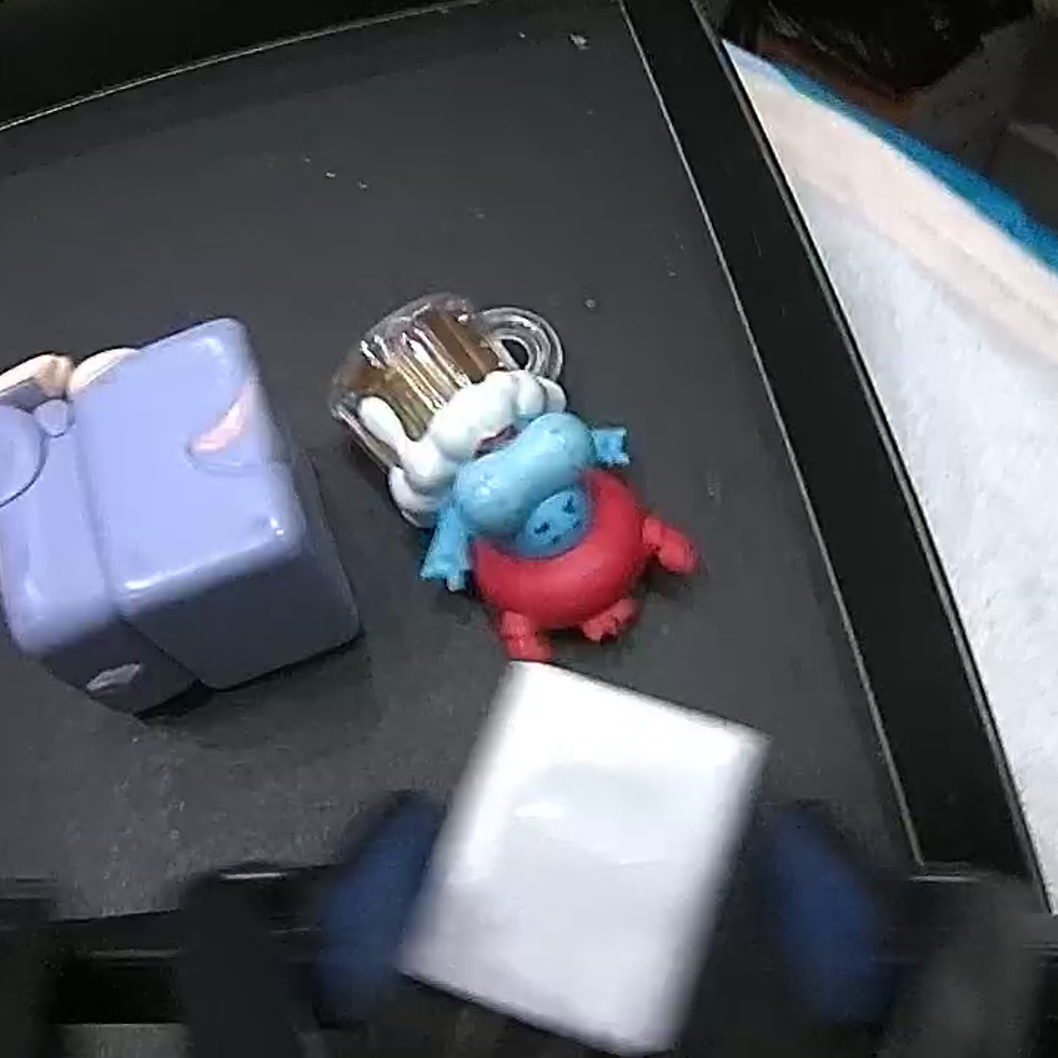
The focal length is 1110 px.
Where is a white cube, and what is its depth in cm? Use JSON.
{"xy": [592, 826], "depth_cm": 12.1}
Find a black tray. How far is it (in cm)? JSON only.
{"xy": [314, 119], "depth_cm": 19.6}
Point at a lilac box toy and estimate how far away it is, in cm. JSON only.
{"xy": [157, 526], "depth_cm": 12.5}
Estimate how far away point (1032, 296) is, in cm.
17.3
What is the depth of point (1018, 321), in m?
0.171
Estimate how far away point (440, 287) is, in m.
0.181
